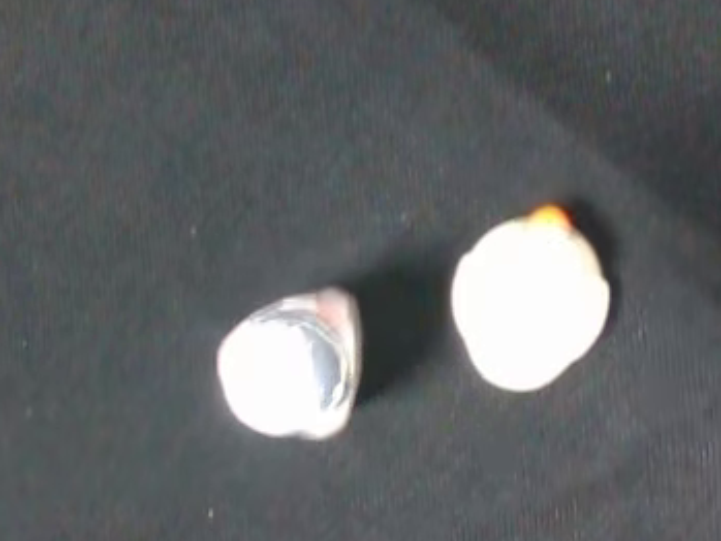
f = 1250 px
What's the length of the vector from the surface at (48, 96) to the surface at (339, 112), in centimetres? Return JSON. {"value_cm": 9}
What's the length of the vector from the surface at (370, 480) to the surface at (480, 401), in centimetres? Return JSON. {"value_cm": 4}
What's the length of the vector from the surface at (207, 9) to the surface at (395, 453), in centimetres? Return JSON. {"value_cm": 15}
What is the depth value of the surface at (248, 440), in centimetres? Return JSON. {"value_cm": 40}
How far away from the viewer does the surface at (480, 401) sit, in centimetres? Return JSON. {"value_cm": 40}
